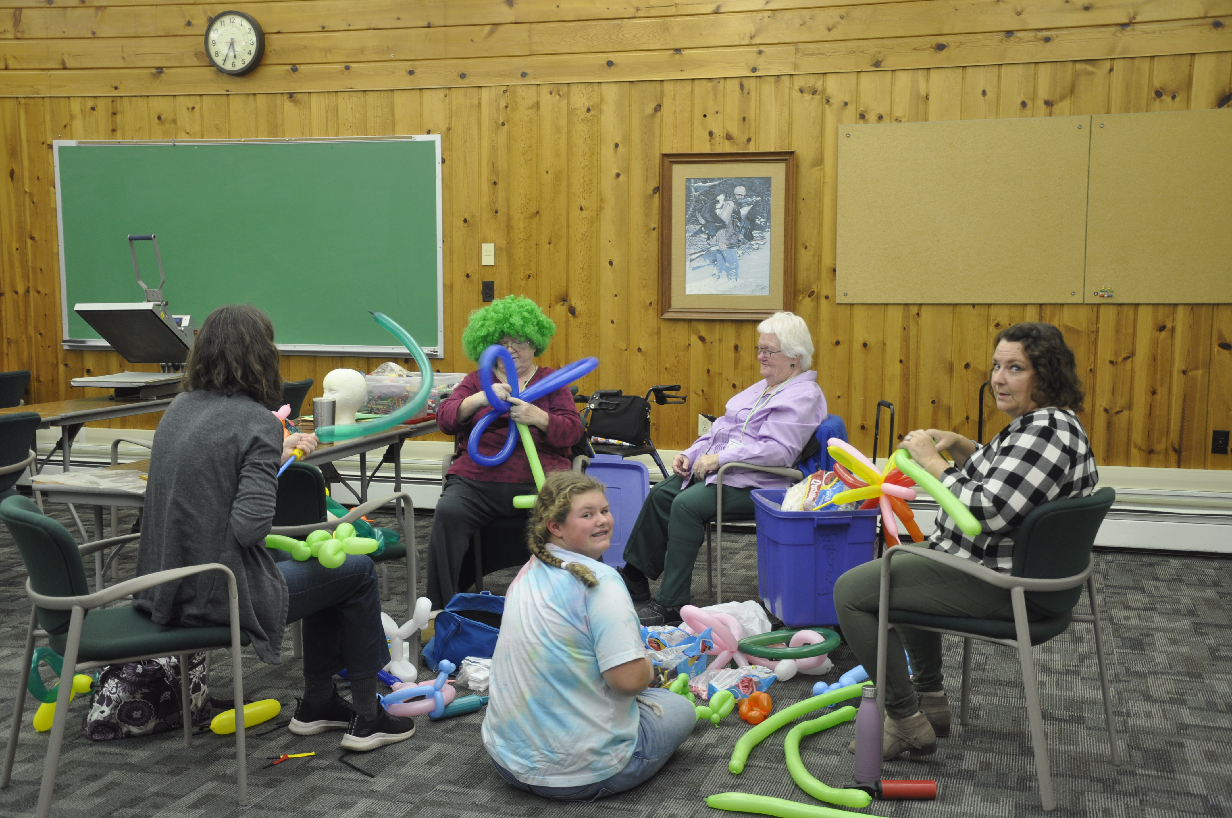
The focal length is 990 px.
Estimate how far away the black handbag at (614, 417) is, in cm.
431.2
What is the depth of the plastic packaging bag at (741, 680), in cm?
301.6
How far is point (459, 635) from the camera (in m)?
3.191
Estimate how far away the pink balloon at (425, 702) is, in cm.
277.3
